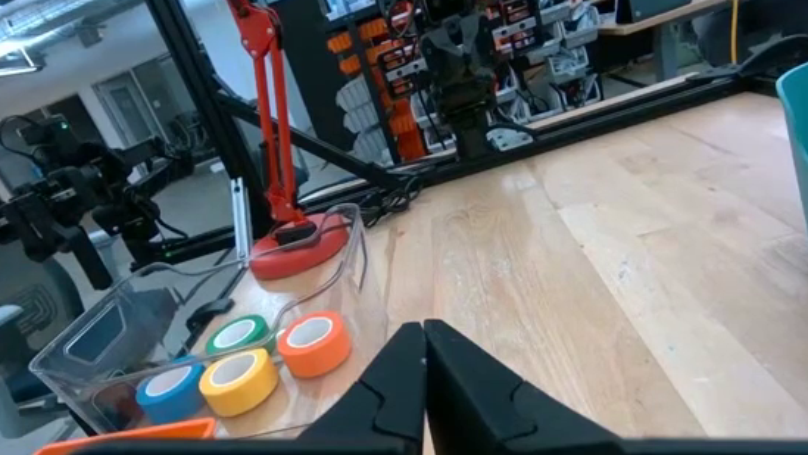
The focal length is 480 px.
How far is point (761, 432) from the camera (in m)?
0.232
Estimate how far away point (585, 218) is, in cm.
48.3
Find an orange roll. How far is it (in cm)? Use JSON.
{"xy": [315, 345], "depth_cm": 39.8}
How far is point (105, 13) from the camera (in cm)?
449.8
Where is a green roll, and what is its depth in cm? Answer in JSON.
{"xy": [246, 329], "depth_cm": 46.9}
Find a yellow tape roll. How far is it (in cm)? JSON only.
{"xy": [240, 379], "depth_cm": 39.0}
